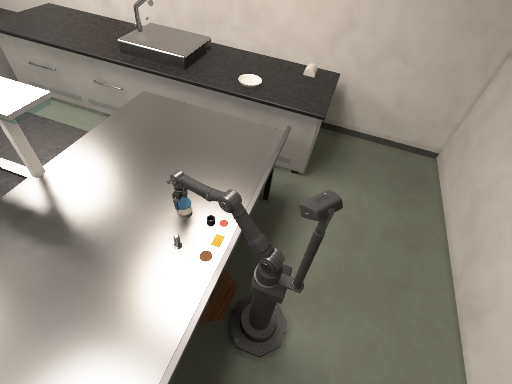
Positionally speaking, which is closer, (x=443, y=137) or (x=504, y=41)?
(x=504, y=41)

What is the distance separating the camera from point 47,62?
149.65 inches

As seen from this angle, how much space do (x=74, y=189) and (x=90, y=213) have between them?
271mm

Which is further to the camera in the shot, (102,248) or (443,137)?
(443,137)

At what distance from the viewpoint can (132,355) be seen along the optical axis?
139.7 centimetres

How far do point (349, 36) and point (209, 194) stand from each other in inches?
119.51

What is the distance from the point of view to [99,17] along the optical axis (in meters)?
4.16

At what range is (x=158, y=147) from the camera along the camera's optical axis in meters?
2.44

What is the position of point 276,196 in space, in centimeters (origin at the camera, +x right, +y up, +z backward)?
(23.7, -5.2, -340.5)

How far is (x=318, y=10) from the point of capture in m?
3.47

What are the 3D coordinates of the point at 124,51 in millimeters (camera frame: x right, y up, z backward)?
(-1537, 1642, -3440)

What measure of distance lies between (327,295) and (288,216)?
924mm

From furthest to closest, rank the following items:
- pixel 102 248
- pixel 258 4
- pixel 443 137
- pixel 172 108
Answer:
pixel 443 137 > pixel 258 4 > pixel 172 108 > pixel 102 248

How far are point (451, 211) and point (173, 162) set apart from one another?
306.0cm

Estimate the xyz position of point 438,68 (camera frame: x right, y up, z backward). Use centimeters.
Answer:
(214.5, 145.1, -345.8)

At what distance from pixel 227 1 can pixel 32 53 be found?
2591 millimetres

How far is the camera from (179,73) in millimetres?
3261

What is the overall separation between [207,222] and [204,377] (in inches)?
45.50

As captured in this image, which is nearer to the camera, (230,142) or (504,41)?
(230,142)

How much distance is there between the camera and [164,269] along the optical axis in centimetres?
170.9

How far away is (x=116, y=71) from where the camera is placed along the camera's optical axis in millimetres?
3525

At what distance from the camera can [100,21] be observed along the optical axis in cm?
406.6

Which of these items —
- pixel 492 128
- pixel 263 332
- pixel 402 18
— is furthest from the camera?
pixel 402 18
